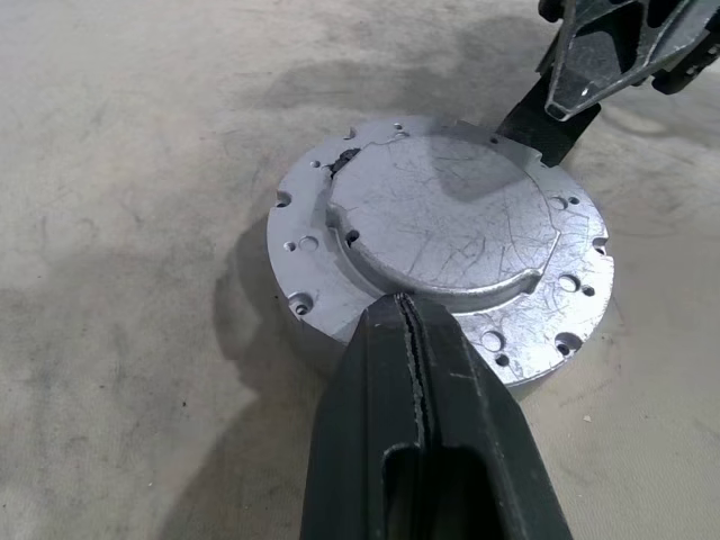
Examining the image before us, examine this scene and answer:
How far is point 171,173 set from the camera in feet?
0.575

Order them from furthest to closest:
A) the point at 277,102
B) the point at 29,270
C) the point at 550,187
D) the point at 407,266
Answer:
1. the point at 277,102
2. the point at 29,270
3. the point at 550,187
4. the point at 407,266

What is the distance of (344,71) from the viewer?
22.5 centimetres

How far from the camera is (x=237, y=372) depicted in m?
0.129

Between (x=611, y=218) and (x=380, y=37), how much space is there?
156mm

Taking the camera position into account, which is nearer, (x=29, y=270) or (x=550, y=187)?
(x=550, y=187)

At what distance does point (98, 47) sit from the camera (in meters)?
0.226

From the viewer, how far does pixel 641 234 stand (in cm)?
17.0

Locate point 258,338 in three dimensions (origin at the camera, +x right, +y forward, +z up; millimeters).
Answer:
(-30, 136, -20)

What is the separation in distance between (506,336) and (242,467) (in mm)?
74

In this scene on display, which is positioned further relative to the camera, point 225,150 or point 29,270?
point 225,150

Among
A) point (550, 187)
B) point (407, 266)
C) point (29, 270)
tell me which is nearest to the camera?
point (407, 266)

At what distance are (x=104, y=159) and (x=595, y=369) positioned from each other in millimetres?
194

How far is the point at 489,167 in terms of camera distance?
0.126 m

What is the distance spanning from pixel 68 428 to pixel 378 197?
0.102m

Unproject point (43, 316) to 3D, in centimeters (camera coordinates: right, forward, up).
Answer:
(-9.6, 13.7, -1.4)

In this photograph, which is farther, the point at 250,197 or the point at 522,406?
the point at 250,197

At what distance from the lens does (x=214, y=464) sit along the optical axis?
115 mm

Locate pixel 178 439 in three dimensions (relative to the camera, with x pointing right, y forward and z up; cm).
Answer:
(-4.7, 11.8, -4.4)

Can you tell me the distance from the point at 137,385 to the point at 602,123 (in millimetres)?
223

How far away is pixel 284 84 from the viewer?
0.215m

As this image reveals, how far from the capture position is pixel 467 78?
0.228 metres
